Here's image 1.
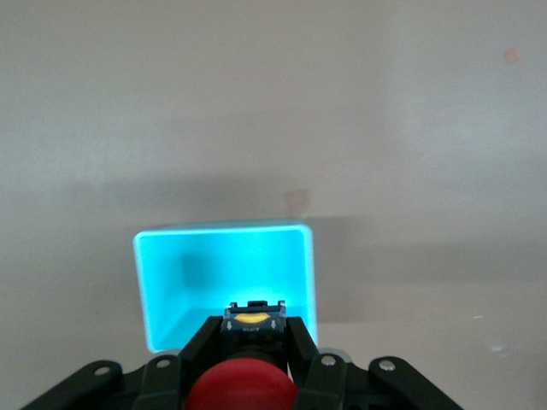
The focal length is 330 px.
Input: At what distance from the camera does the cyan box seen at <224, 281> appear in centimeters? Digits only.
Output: 35.1
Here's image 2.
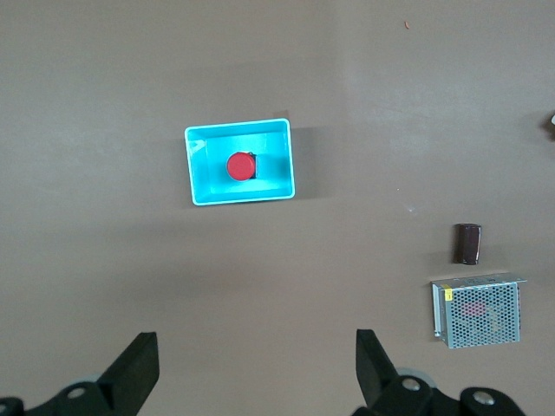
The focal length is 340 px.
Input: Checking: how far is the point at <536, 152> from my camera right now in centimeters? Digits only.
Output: 51.1
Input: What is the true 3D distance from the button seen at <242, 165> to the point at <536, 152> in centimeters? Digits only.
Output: 44.9
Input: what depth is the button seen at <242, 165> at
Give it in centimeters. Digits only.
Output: 45.3
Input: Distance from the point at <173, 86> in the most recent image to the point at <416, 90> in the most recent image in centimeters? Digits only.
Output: 37.3
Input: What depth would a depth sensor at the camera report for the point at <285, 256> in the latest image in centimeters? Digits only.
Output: 55.0
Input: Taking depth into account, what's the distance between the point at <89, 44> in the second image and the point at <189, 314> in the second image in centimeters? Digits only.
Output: 45.9
